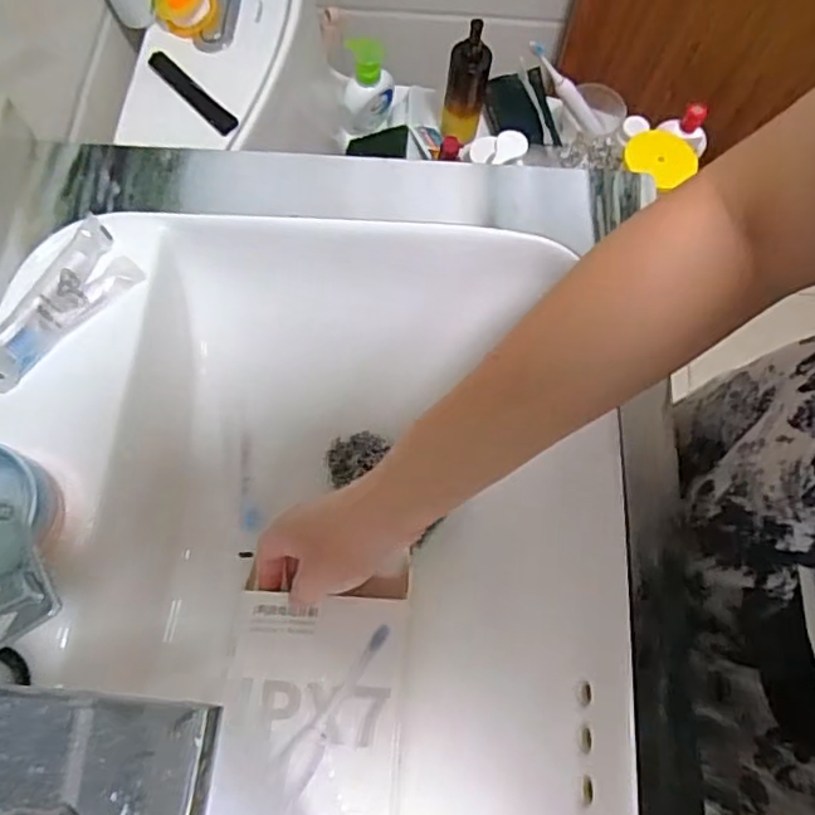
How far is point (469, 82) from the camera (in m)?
0.948
